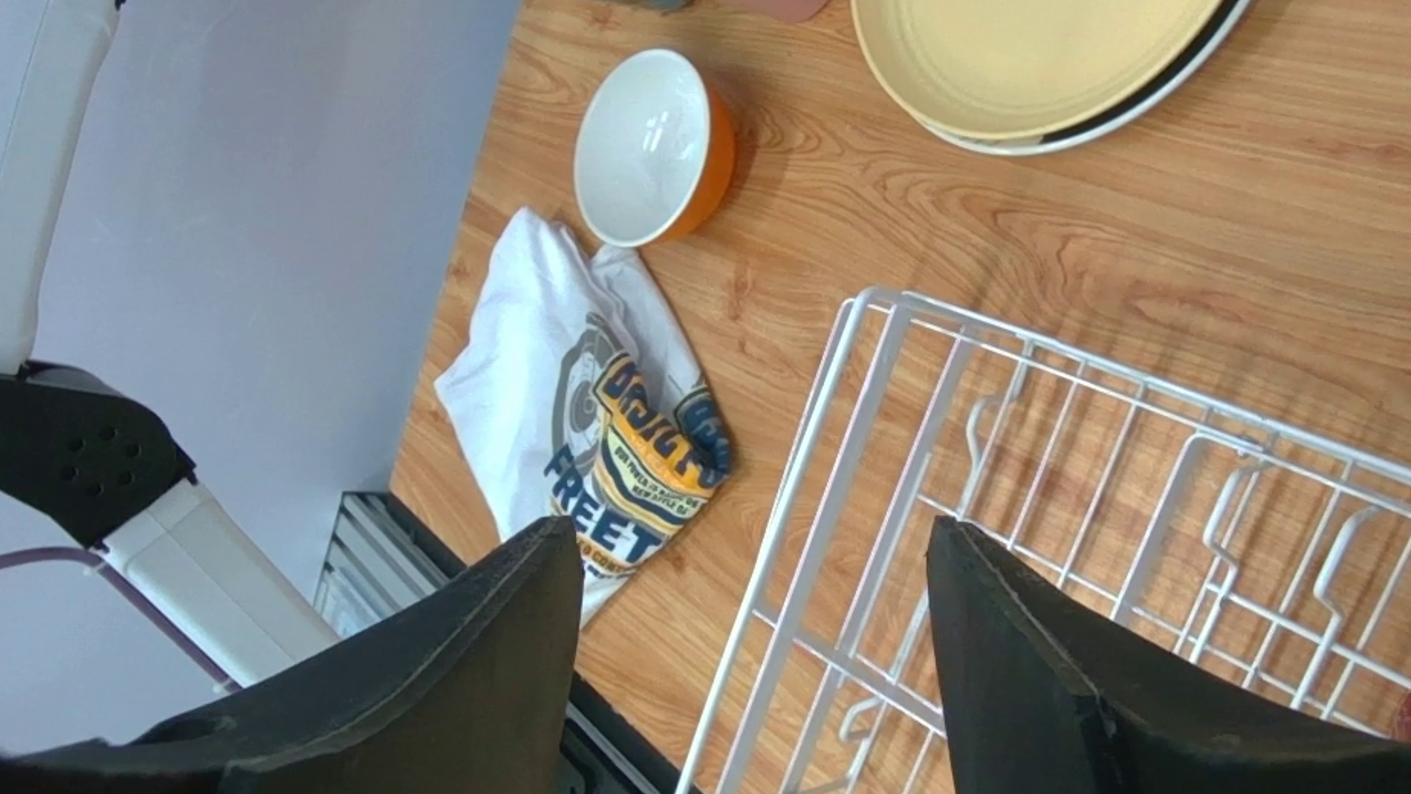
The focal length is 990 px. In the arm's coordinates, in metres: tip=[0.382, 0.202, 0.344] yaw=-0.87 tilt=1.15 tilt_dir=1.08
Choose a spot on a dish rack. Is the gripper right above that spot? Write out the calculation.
Dish rack: pixel (1278, 551)
Going straight down, the gripper lands at: (1270, 538)
Error right in the image ≈ 0.003 m
Error up in the image ≈ -0.005 m
Image right, in the arm's axes = (cos(yaw), sin(yaw)) = (cos(-0.87), sin(-0.87)) = (0.645, -0.764)
Image up, in the arm's axes = (-sin(yaw), cos(yaw)) = (0.764, 0.645)
Move = error right × image right + error up × image up = 0.003 × (0.645, -0.764) + (-0.005) × (0.764, 0.645) = (-0.002, -0.006) m
New position = tip + move = (0.382, 0.202) + (-0.002, -0.006) = (0.380, 0.196) m
Distance to move = √((-0.002)² + (-0.006)²) = 0.006 m
Lined up (within 0.02 m)? 0.006 < 0.02, so yes
